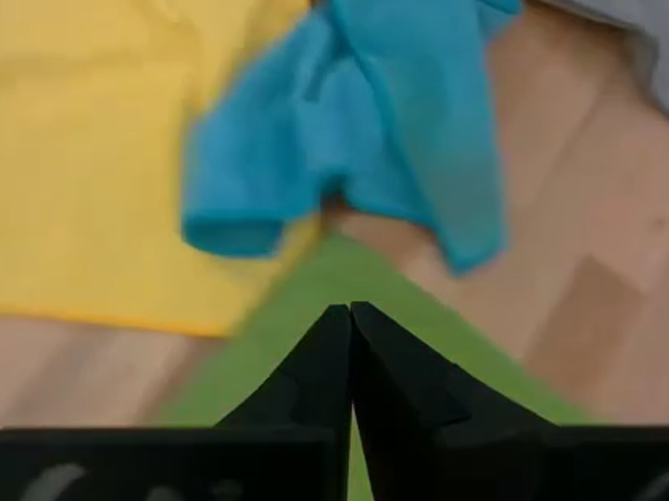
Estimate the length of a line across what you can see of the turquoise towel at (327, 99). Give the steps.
Physical span ≈ 15.2 cm
Edges: (226, 93), (492, 110)
Apparent span = √((492 - 226)² + (110 - 93)²) = 267 px
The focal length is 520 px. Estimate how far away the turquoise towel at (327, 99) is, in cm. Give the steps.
Depth = focal length · physical span / apparent span = 520 · 15.2 / 267 = 29.6 cm
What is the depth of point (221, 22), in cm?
33.4
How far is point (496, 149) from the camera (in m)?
0.302
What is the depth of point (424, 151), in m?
0.299
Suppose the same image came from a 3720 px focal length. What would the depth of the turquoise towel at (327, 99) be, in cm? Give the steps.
Depth = focal length · physical span / apparent span = 3720 · 15.2 / 267 = 211.8 cm
